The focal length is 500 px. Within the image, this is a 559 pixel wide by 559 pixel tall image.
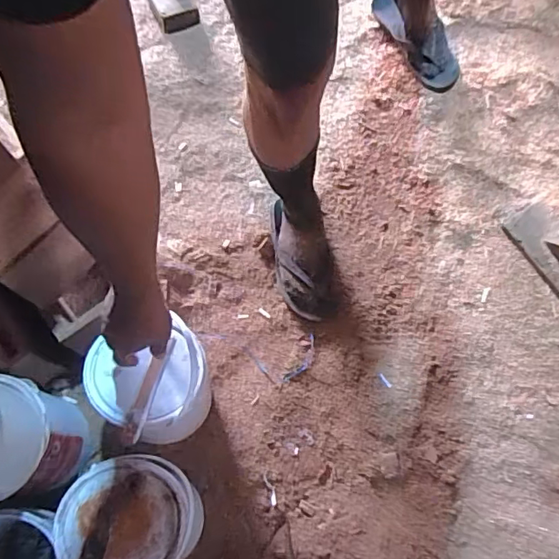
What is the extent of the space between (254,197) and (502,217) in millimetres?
543

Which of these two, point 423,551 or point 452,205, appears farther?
point 452,205

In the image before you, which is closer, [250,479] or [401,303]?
[250,479]

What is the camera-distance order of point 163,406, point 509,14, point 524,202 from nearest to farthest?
1. point 163,406
2. point 524,202
3. point 509,14

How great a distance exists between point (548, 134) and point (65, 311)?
1.107 meters

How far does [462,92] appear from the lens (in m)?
1.184

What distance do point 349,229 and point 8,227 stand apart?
633 mm

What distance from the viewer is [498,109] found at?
1163mm

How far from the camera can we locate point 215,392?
3.204 feet

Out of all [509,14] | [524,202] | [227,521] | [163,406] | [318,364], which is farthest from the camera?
[509,14]

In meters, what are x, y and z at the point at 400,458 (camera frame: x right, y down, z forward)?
(0.236, 0.348, 0.909)

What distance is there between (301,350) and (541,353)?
49.6 centimetres

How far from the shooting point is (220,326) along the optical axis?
40.50 inches

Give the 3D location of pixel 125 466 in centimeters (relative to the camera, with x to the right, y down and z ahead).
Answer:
(-22.4, 27.6, 72.4)

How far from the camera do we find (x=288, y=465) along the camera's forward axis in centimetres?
90.7

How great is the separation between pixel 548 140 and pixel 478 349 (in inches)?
20.60

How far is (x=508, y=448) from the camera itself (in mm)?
905

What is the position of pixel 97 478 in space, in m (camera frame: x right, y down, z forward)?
(-0.259, 0.289, 0.710)

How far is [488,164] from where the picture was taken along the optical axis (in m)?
1.118

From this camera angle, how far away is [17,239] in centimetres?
75.6

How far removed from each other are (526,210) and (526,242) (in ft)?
0.264

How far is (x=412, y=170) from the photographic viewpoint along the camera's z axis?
114.4 cm

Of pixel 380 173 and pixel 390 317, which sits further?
pixel 380 173
